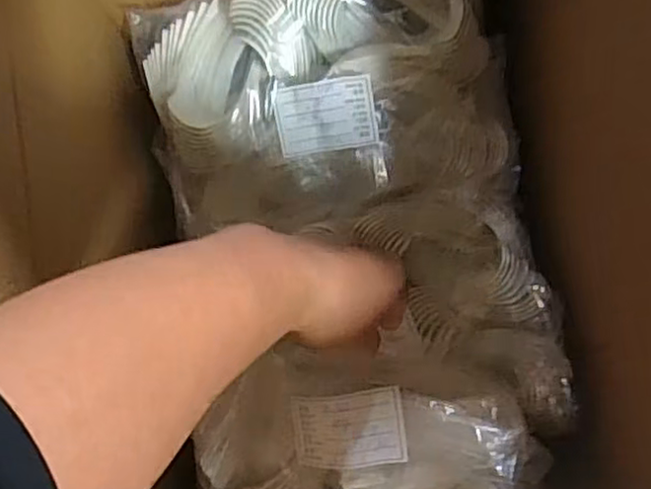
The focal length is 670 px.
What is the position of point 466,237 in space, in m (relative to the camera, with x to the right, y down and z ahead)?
(0.109, -0.004, 0.537)

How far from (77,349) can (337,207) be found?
40.0cm

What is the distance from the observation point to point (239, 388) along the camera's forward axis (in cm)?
48.2

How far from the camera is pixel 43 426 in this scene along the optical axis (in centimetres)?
16.4

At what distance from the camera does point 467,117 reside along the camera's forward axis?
529mm

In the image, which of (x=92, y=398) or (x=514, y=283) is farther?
(x=514, y=283)

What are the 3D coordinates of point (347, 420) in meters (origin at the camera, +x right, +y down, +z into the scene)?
(0.015, 0.121, 0.451)

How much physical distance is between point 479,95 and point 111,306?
0.39 m

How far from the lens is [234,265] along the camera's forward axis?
27.5 centimetres

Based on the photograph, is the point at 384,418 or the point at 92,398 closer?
the point at 92,398

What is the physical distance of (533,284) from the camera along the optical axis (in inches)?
19.73

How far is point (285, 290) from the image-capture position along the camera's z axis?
299 mm

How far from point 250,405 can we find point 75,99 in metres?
0.26

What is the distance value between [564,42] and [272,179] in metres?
0.24

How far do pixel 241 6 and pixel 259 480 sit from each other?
35.3cm

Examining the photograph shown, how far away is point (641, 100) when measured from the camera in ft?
1.43

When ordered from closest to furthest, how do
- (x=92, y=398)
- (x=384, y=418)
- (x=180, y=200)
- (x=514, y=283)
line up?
(x=92, y=398) < (x=384, y=418) < (x=514, y=283) < (x=180, y=200)

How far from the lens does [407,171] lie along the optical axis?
1.781 feet

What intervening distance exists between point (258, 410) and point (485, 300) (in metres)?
0.19

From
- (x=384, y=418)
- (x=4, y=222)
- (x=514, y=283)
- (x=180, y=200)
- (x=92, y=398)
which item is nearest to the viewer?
(x=92, y=398)

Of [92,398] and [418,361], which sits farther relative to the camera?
[418,361]

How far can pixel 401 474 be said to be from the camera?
17.89 inches

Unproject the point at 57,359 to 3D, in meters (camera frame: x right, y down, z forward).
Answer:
(-0.075, 0.032, 0.183)
